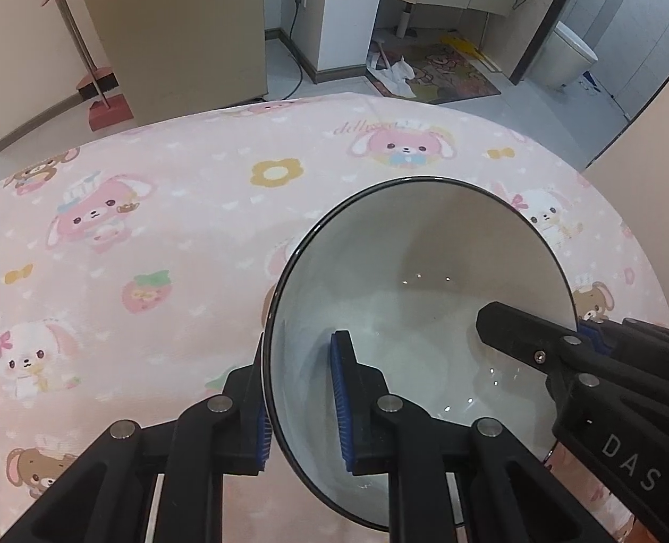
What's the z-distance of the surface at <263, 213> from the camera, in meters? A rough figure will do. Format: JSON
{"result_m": 0.20}
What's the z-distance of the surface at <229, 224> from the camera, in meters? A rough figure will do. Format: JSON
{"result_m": 0.20}
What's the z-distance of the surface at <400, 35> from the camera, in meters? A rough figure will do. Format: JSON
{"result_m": 1.49}
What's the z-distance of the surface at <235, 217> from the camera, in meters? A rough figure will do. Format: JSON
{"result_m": 0.20}
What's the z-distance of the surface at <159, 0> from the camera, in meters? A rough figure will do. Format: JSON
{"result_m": 0.57}
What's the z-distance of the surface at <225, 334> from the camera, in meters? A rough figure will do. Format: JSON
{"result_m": 0.17}
